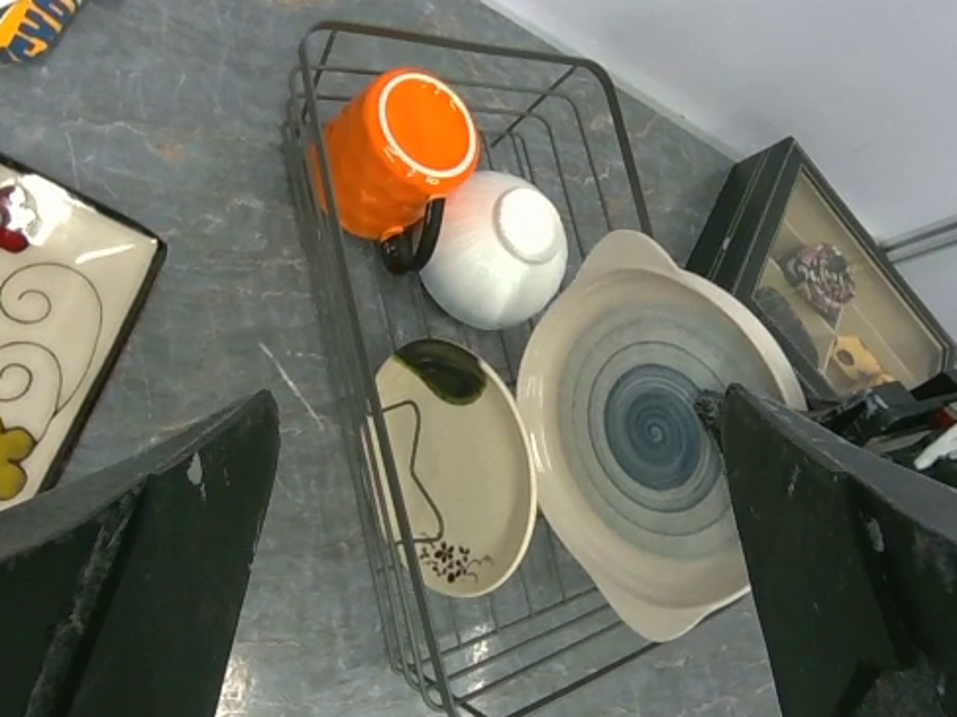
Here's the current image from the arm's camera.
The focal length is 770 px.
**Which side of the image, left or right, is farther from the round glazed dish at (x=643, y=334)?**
Left.

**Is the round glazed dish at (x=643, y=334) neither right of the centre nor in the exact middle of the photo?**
No.

